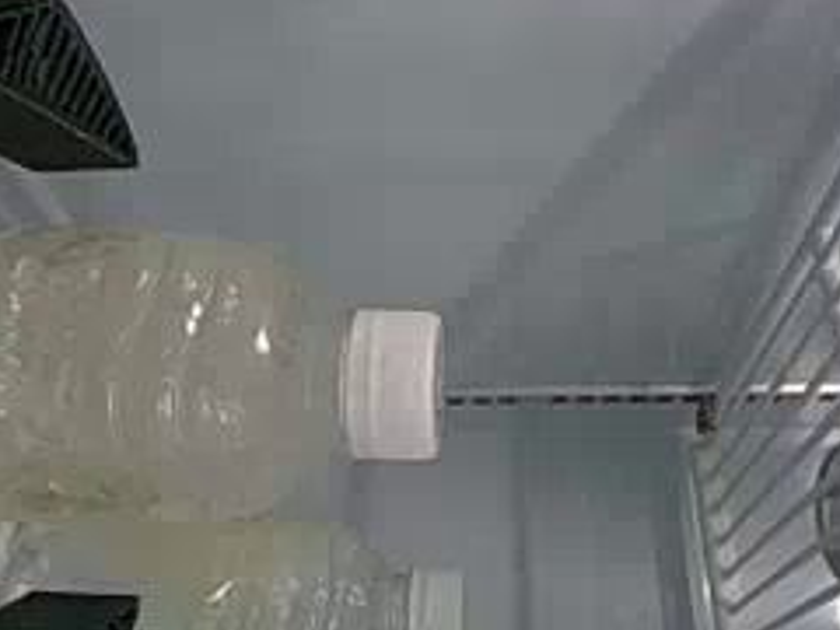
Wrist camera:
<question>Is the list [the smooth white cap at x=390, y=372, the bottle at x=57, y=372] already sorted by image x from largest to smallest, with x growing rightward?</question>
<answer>yes</answer>
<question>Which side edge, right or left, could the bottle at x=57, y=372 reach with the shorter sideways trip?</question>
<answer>left</answer>
